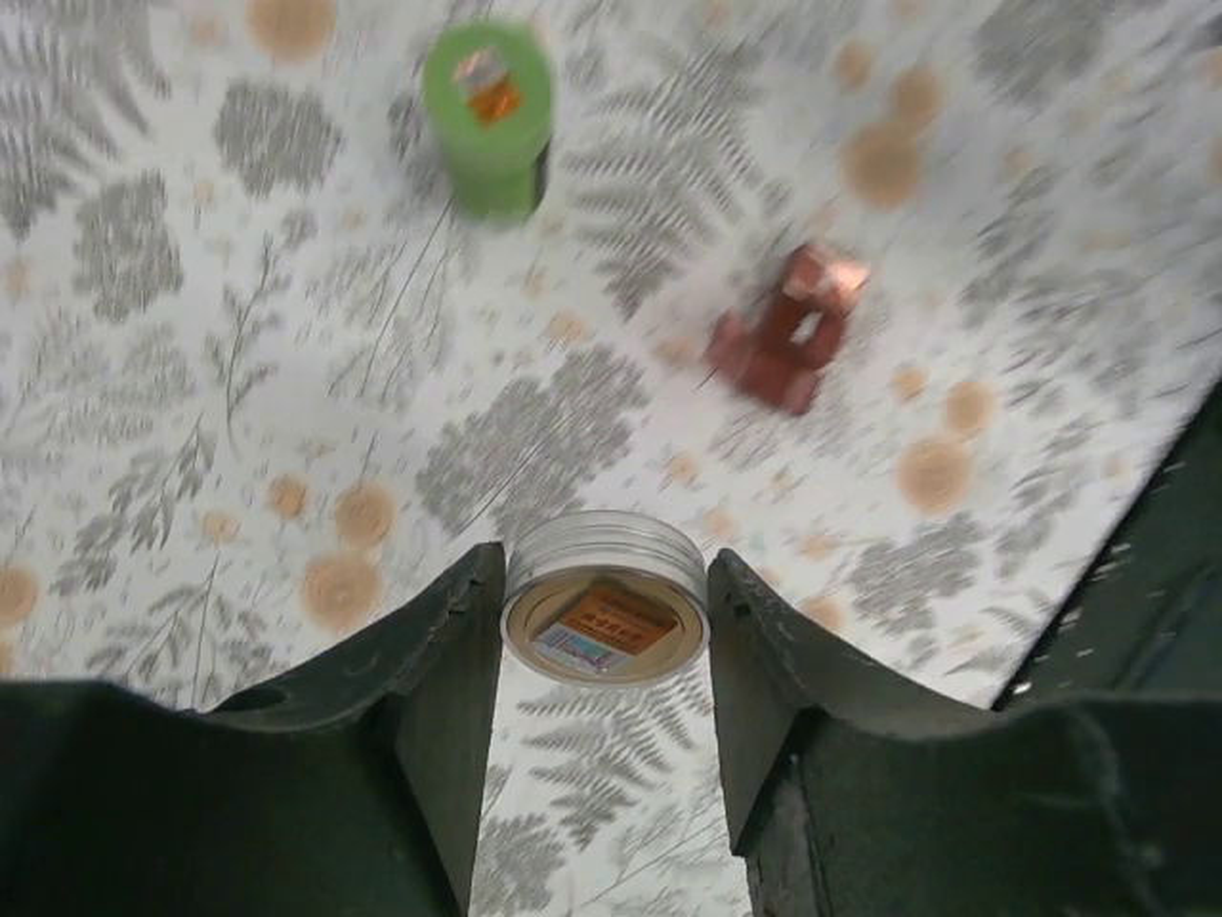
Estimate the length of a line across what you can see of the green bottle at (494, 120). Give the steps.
Physical size ≈ 4.5 cm
Edges: (430, 120), (550, 120)
Apparent size = 550 − 430 = 120 px
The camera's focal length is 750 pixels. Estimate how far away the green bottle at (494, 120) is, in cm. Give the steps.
Distance = focal length × physical size / apparent size = 750 × 4.5 / 120 = 28.1 cm
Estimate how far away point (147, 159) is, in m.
0.363
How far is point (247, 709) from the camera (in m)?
0.069
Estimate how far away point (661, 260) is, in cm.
39.4
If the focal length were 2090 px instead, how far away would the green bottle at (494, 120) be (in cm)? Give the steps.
Distance = focal length × physical size / apparent size = 2090 × 4.5 / 120 = 78.4 cm
